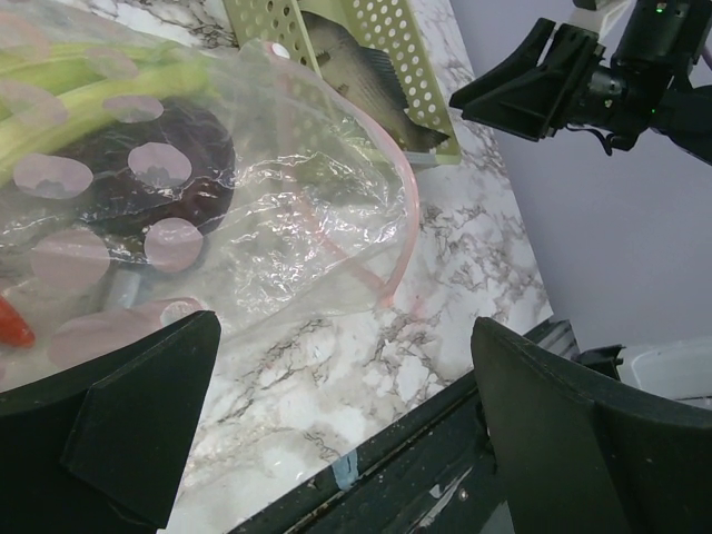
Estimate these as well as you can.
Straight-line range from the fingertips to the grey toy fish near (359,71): 0.378 meters.
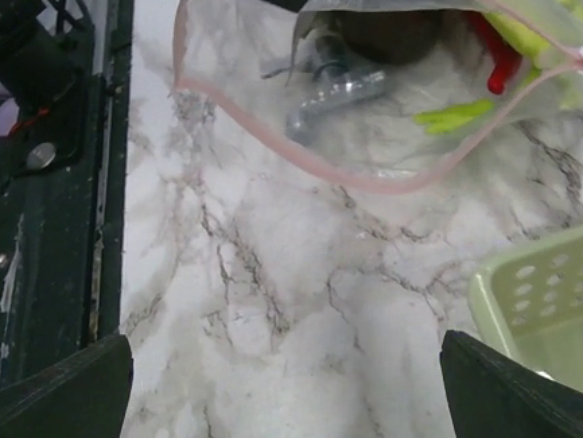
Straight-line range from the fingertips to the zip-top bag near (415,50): 0.326 meters.
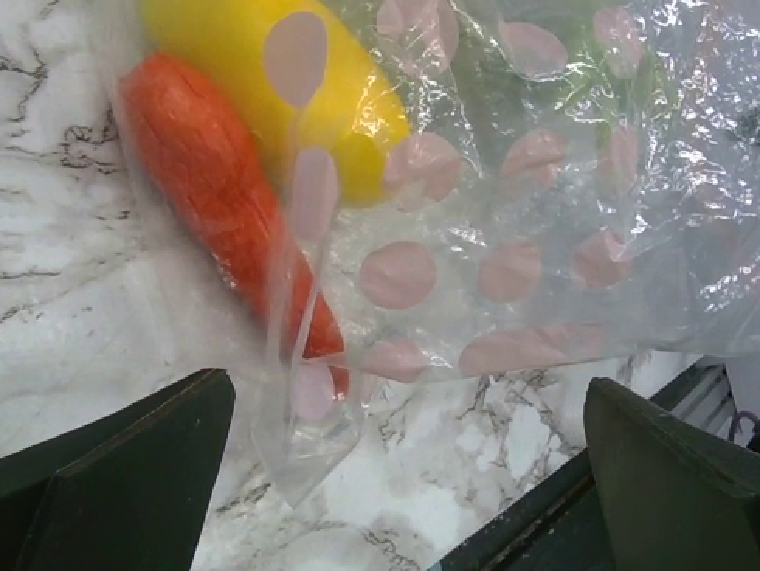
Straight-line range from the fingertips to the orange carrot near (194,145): 0.110 meters.
